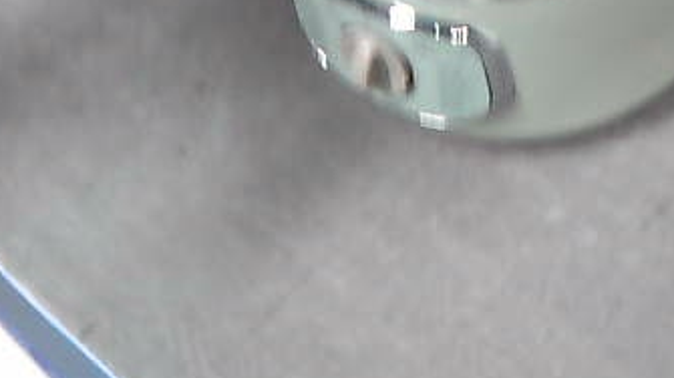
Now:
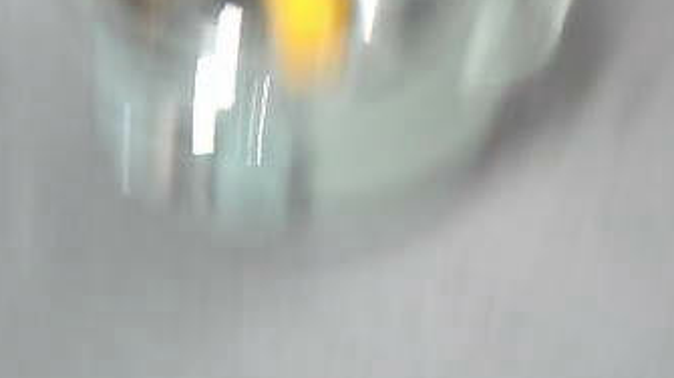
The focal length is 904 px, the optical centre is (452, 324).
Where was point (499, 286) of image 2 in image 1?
out of view
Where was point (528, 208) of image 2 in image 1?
out of view
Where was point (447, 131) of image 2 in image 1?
out of view
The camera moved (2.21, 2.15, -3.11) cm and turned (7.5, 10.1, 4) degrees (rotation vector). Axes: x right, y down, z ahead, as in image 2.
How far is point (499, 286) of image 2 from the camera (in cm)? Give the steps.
In image 1: out of view, so can't triangulate
Depth ≈ 52.1 cm
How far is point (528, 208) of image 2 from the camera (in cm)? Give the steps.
In image 1: out of view, so can't triangulate
Depth ≈ 54.4 cm
